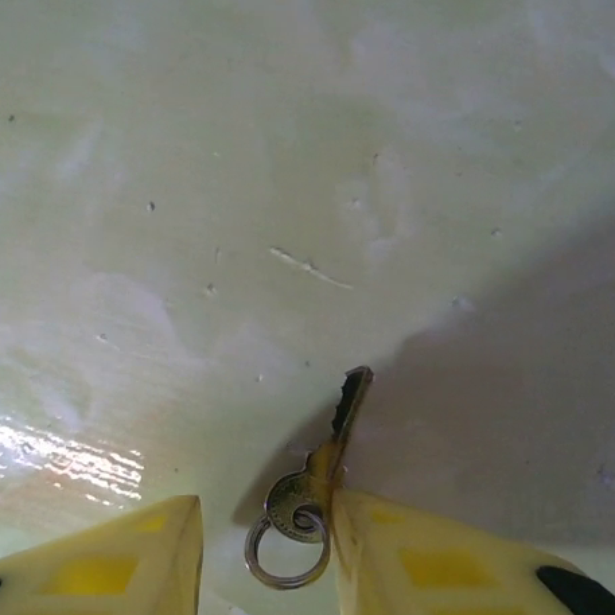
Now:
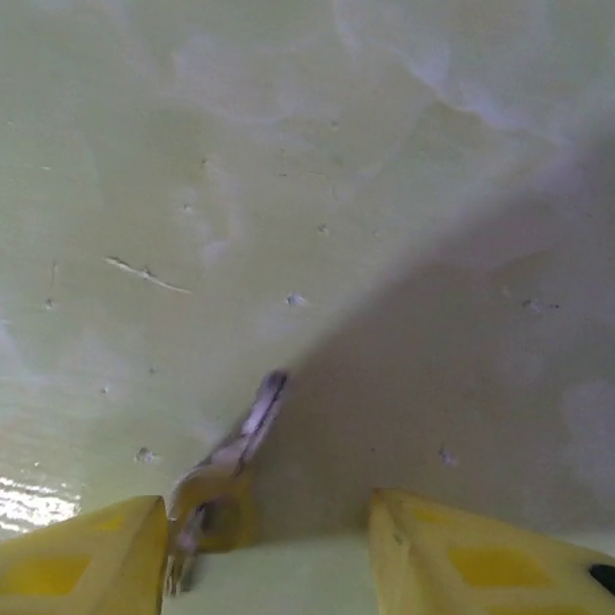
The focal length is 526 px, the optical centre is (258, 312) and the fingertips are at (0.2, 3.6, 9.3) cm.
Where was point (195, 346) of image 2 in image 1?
[353, 342]
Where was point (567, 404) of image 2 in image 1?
out of view
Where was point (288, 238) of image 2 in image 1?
[458, 240]
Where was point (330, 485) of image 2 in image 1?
[477, 494]
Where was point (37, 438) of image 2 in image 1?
[187, 419]
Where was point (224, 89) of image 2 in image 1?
[402, 81]
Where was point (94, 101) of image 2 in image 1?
[268, 88]
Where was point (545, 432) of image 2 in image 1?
out of view
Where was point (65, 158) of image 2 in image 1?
[235, 144]
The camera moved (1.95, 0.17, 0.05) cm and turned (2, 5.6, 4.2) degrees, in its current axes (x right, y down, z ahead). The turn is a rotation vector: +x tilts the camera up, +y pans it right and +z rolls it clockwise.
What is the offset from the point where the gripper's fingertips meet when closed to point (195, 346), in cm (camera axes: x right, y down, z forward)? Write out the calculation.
In image 1: (353, 342)
Lens distortion: small
Without the rotation = (353, 342) rotated by (-2, -5.6, -4.2) degrees = (303, 355)
Parallax in x = 303 - 195 = 108 px
Pixels from centre = 303 - 258 = 45 px
Depth = (focal length * move right - pixels from centre * move ahead) / parallax = (526 * 1.95 - 45 * 0.05) / 108 = (1025.7 - 2.25) / 108 = 1023.45 / 108 = 9.5 cm
Right of the camera = (x - centre x) * depth / focal length = (195 - 258) * 9.5 / 526 = -1.1 cm
Down from the camera = (y - centre y) * depth / focal length = (346 - 312) * 9.5 / 526 = 0.6 cm
Offset = (right, down, depth) - fingertips = (-1.1, 0.6, 9.5) - (0.2, 3.6, 9.3) = (-1.3, -3.0, 0.2) cm
Would closing now pinch that exact spot? no
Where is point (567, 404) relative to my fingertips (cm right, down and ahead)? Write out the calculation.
In image 1: out of view, so can't triangulate
Estimated depth ~ 9.4 cm
Right of the camera = (x - centre x) * depth / focal length = (567 - 258) * 9.4 / 526 = 5.5 cm
Down from the camera = (y - centre y) * depth / focal length = (404 - 312) * 9.4 / 526 = 1.6 cm
Offset = (right, down, depth) - fingertips = (5.5, 1.6, 9.4) - (0.2, 3.6, 9.3) = (5.3, -2.0, 0.1) cm
Would closing now pinch that exact spot? no
